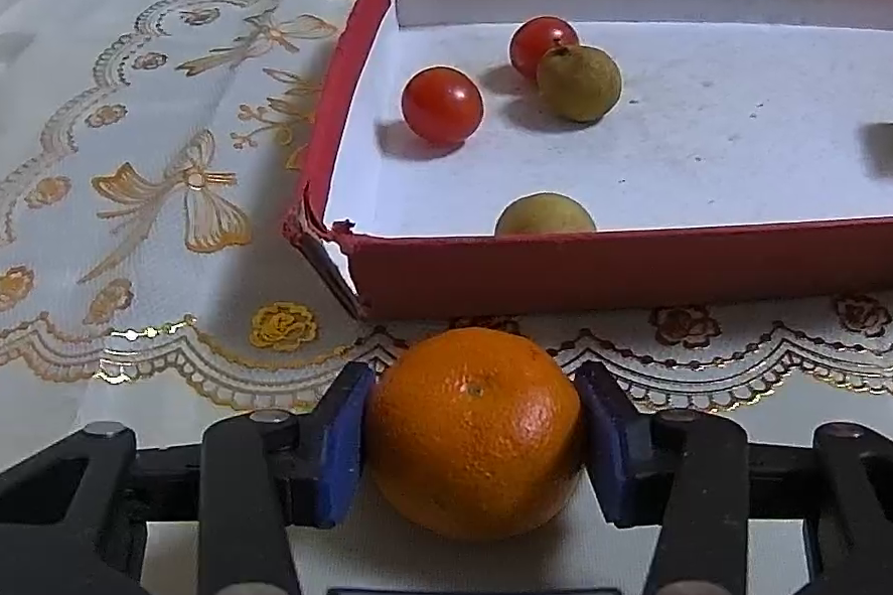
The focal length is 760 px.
**Question:** Who is nearer to the camera, the tomato @ (439, 100) or the orange @ (472, 422)? Reply in plain English.
**Answer:** Between the tomato @ (439, 100) and the orange @ (472, 422), the lens is nearest to the orange.

**Question:** how far between the tomato @ (439, 100) and the kiwi @ (579, 82)
Measure in inches. Reply in plain English.
**Answer:** Taking depth into account, the tomato @ (439, 100) and the kiwi @ (579, 82) are 2.0 inches apart.

**Question:** The kiwi @ (579, 82) width? Measure in inches. Reply in plain English.
**Answer:** Side to side, the width of the kiwi @ (579, 82) is about 1.2 inches.

**Question:** The tomato @ (439, 100): how wide? Measure in inches. Reply in plain English.
**Answer:** The width across the tomato @ (439, 100) works out to 1.1 inches.

